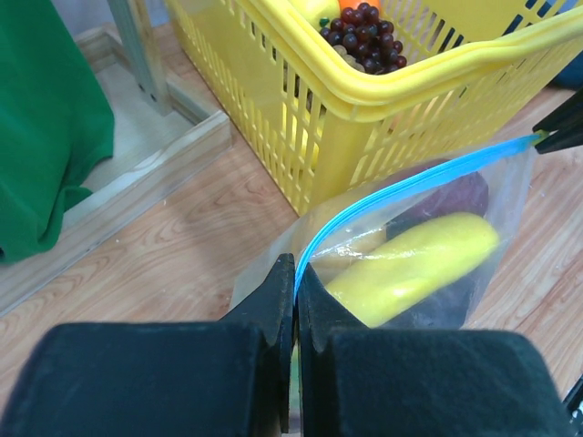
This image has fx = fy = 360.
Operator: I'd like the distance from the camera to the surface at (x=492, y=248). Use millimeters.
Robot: 218 mm
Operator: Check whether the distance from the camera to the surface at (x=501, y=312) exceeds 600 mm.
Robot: nope
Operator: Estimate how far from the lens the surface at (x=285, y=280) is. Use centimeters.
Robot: 11.5 cm
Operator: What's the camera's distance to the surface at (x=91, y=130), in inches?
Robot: 16.4 in
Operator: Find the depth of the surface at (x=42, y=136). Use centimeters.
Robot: 31.7 cm
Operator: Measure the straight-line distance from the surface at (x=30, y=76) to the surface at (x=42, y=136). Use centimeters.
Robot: 5.4 cm
